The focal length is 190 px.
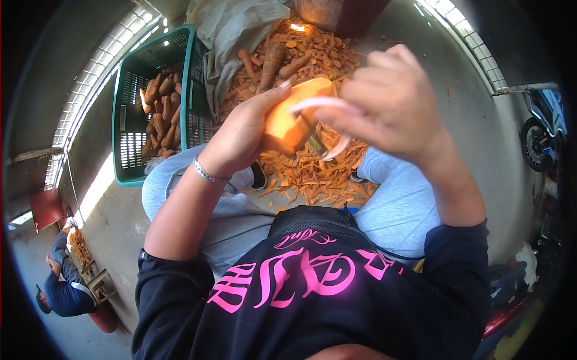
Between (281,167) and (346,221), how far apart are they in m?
0.398

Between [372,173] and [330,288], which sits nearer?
[330,288]

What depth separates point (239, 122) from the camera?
16.3 cm

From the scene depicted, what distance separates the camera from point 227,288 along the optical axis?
0.190 metres

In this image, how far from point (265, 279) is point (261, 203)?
1.881 feet

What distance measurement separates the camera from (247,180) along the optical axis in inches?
21.77

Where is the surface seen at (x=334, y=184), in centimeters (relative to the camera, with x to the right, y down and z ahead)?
(17.6, 1.4, 71.4)

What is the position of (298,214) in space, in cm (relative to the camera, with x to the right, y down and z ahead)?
(1.6, 6.1, 33.5)

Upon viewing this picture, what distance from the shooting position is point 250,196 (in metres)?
0.737

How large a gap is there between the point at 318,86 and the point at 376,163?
400 millimetres

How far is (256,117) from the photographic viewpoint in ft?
0.546

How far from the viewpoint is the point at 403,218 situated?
30.6 centimetres

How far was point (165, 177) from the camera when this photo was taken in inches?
10.69

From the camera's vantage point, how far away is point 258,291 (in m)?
0.172

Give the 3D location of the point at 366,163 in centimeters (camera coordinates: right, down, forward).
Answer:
(25.9, -5.9, 58.0)

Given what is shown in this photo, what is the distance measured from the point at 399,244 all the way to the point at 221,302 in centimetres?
32.6

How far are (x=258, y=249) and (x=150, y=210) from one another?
21.0 cm

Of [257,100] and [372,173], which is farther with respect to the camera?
[372,173]

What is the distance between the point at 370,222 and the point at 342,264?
7.50 inches

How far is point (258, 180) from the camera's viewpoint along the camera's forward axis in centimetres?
67.7
